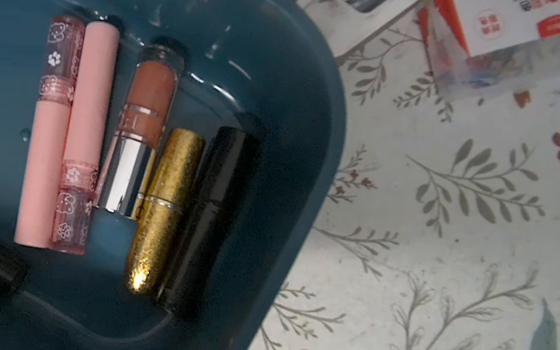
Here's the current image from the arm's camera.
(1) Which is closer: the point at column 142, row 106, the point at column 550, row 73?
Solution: The nearer one is the point at column 142, row 106.
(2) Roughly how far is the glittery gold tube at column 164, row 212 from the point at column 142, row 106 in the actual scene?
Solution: Roughly 0.047 meters in a straight line.
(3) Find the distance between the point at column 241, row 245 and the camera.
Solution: About 0.204 meters.
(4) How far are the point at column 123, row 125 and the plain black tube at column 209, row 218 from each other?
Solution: They're about 0.056 meters apart.
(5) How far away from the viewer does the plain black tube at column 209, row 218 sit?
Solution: About 0.199 meters.
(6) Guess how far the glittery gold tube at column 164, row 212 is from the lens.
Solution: It's about 0.194 meters away.
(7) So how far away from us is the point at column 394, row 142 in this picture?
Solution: About 0.254 meters.
